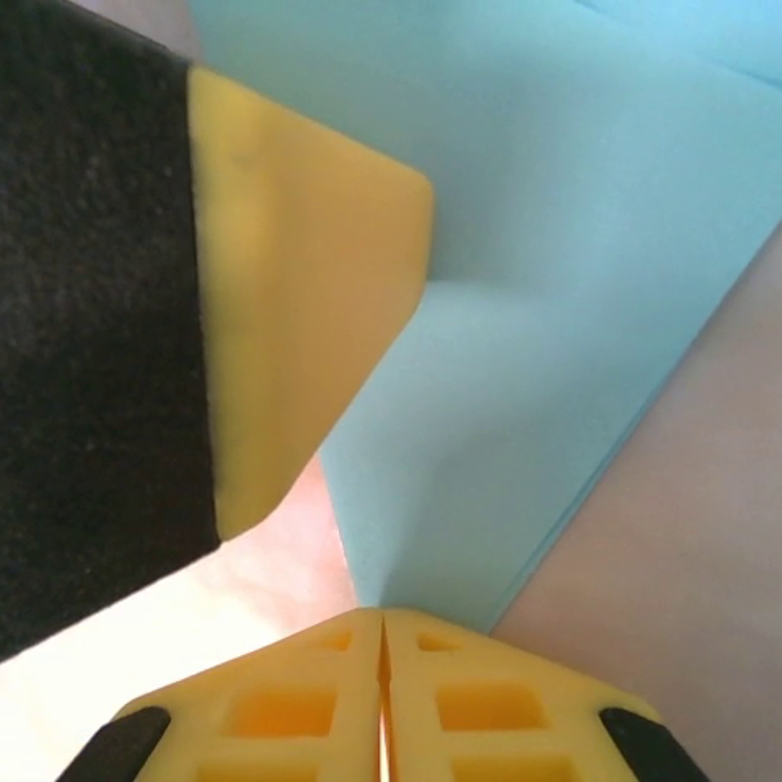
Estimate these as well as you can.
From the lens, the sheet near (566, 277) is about seven centimetres away.
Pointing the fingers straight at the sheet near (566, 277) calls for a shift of two centimetres to the right and five centimetres up.
